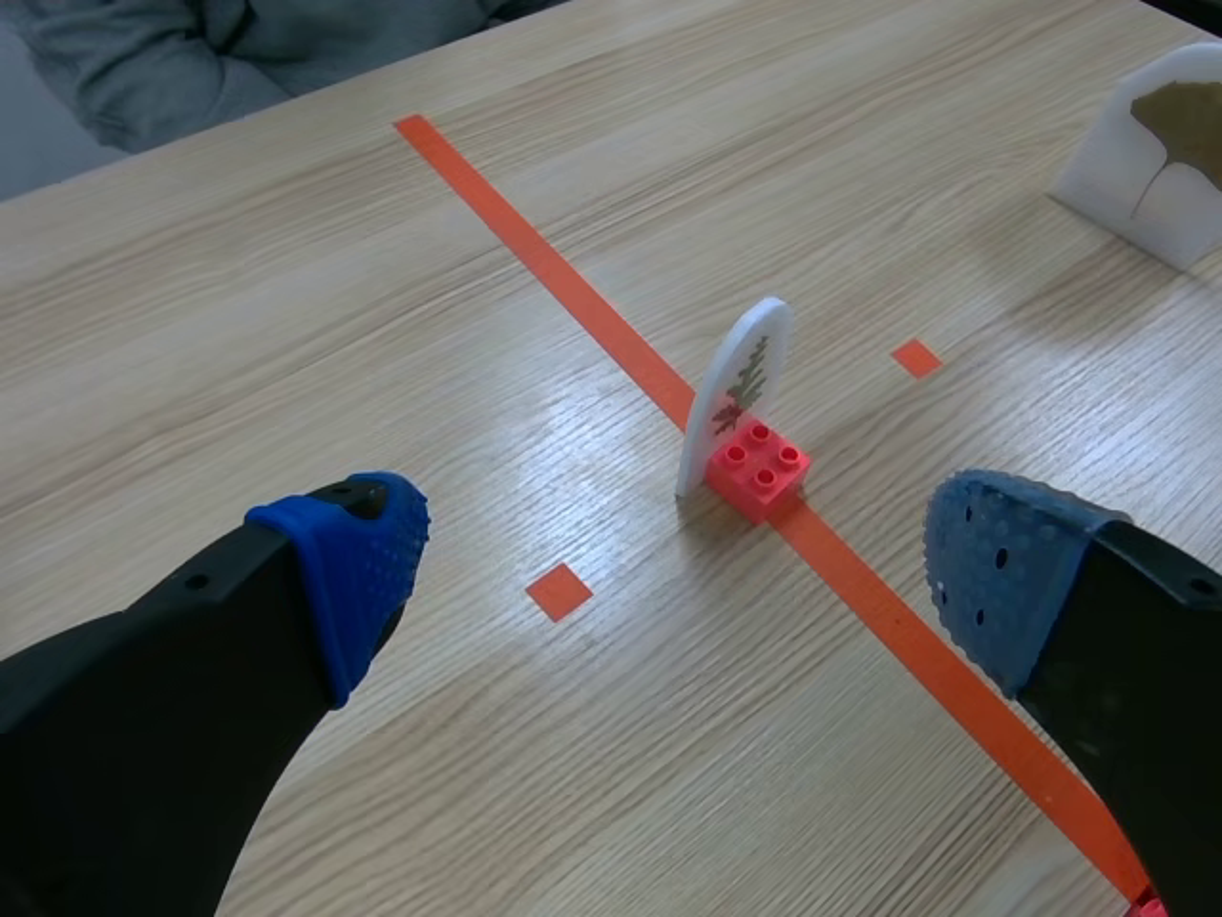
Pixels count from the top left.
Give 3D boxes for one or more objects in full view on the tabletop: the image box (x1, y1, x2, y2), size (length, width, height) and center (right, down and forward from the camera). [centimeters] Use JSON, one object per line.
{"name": "white oval plastic piece", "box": [676, 298, 792, 497], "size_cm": [5.4, 1.0, 9.3], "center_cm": [4.7, -1.9, 29.9]}
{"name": "red toy brick", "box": [705, 420, 811, 523], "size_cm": [3.5, 3.5, 2.5], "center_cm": [6.2, 0.8, 32.2]}

